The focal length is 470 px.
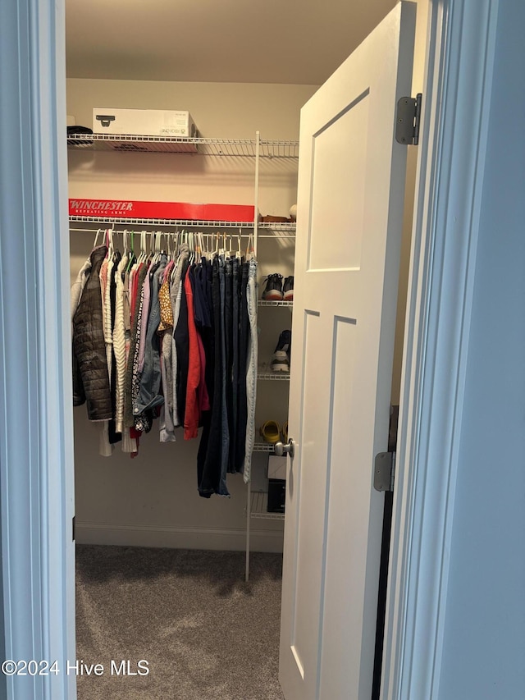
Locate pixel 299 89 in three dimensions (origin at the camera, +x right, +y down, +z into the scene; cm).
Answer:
(20, -141, 254)

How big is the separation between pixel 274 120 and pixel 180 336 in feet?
4.35

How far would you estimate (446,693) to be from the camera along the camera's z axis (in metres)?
1.00

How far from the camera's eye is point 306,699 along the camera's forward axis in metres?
1.52

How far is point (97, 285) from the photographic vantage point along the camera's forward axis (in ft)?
7.29

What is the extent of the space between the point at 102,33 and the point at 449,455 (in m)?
2.23

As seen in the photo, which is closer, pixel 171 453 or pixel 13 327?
pixel 13 327

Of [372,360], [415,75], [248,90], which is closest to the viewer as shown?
[372,360]

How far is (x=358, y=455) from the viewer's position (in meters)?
1.16

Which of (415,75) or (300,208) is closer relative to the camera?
(415,75)

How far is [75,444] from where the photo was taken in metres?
2.86

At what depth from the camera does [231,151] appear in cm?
259

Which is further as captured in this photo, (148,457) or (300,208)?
(148,457)

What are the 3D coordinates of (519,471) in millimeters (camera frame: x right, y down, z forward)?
(521, 246, 956)

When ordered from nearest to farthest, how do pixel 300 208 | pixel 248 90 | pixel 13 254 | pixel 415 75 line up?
pixel 13 254 < pixel 415 75 < pixel 300 208 < pixel 248 90

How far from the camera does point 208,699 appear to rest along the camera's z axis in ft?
5.85

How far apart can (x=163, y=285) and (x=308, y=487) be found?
3.86 ft

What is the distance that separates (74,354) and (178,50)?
1.49m

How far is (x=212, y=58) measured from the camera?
2.24 meters

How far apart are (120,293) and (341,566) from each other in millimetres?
1553

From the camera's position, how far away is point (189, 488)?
2.83 m

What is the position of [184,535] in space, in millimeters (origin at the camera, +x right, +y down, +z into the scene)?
(-469, 1121, 2852)

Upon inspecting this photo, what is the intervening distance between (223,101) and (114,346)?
1.46m
